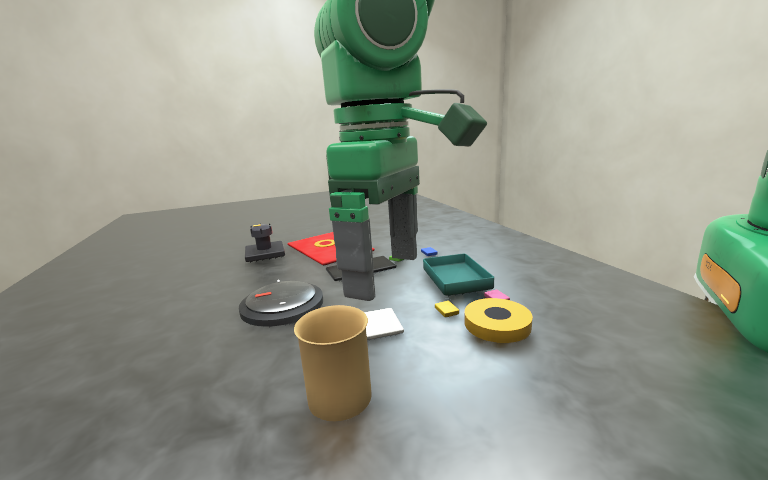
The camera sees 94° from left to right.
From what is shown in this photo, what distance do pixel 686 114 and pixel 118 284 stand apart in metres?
2.339

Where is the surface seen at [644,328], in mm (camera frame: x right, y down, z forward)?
(383, 130, 531)

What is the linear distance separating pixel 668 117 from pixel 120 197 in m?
3.100

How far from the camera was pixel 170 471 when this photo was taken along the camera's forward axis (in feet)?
1.147

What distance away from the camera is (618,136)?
2057mm

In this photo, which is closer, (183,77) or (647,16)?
(647,16)

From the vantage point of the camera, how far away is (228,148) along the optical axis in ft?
7.754

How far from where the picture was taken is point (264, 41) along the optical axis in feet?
7.444

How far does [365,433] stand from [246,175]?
234.6 centimetres

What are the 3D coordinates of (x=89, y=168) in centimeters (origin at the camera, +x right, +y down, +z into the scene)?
(-175.1, -42.5, 214.6)

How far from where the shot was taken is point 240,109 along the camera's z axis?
2.326 m

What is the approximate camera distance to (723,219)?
2.036ft

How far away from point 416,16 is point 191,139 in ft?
7.894

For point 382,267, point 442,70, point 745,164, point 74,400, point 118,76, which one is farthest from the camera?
point 442,70

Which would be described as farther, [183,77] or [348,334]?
[183,77]

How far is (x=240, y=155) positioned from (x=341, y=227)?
92.75 inches

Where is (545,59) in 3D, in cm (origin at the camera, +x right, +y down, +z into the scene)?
(110.2, -123.1, 246.3)

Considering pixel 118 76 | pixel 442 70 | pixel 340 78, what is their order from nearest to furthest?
1. pixel 340 78
2. pixel 118 76
3. pixel 442 70

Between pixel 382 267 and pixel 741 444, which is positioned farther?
pixel 382 267

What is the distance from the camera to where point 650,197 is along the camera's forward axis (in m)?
1.940

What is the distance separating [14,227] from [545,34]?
3.510m

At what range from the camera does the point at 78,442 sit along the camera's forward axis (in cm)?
39.0

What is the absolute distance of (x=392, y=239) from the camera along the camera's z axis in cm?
40.9
